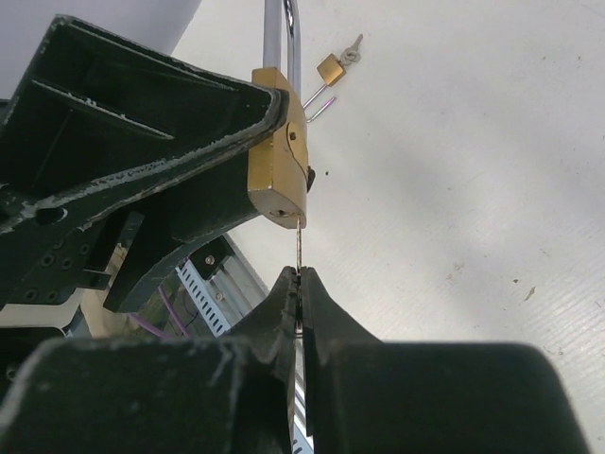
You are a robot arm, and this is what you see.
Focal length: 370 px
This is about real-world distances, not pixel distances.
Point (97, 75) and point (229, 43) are 470 millimeters apart.
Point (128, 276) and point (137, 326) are 822 millimeters apart.
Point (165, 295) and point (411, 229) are 408 millimeters apart.
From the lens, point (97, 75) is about 131 millimeters away.
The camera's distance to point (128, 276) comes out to 184 millimeters.
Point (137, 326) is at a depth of 908 millimeters.
